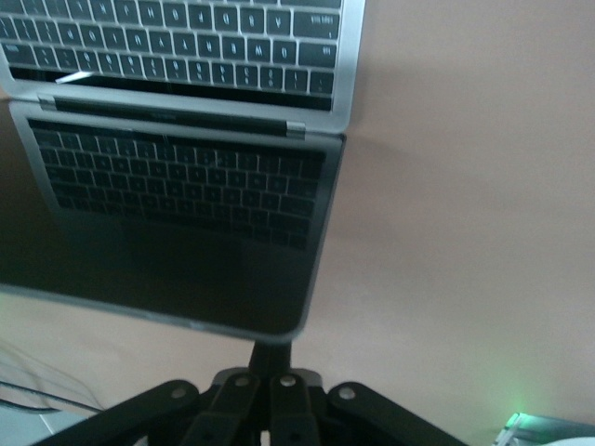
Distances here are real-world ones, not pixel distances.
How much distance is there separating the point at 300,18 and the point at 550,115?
19.0 cm

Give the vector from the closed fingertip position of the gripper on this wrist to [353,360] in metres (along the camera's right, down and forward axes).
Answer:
(0.076, 0.107, 0.274)

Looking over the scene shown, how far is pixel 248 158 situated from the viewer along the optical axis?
242 mm

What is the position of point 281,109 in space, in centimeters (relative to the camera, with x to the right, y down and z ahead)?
(-1.4, -9.0, 27.9)

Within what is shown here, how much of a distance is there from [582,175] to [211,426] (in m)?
0.314

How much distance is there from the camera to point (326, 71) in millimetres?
259

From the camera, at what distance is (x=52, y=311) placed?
1.627 ft

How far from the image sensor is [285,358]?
0.443ft

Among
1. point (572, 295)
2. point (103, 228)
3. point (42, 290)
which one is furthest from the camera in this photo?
point (572, 295)

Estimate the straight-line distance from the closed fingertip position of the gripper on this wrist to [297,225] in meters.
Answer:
0.060

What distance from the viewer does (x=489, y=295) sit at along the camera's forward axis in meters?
0.349

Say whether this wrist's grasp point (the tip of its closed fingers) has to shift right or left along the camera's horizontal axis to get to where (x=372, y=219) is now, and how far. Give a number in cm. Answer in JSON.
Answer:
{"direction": "right", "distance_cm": 7.6}

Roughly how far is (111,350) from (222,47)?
46.5 centimetres

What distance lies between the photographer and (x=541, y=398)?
1.364 feet

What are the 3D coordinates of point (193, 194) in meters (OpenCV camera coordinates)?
(-0.056, -0.016, 0.190)

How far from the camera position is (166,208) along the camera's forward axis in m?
0.175

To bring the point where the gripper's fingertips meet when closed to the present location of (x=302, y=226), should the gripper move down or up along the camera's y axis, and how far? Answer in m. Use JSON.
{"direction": "up", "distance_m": 0.059}

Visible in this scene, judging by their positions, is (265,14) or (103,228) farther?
(265,14)

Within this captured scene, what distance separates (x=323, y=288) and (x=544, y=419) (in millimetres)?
328

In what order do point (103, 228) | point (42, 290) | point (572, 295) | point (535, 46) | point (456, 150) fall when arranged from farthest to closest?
point (572, 295)
point (456, 150)
point (535, 46)
point (103, 228)
point (42, 290)

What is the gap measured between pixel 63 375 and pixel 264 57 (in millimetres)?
619

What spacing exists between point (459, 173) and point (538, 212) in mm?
76

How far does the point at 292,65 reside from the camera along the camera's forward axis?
0.855 feet

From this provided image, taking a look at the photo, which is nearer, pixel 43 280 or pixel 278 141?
pixel 43 280

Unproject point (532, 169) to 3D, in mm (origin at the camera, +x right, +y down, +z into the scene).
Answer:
(181, -43, 277)

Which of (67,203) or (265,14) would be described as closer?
(67,203)

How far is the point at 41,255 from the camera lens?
5.33 inches
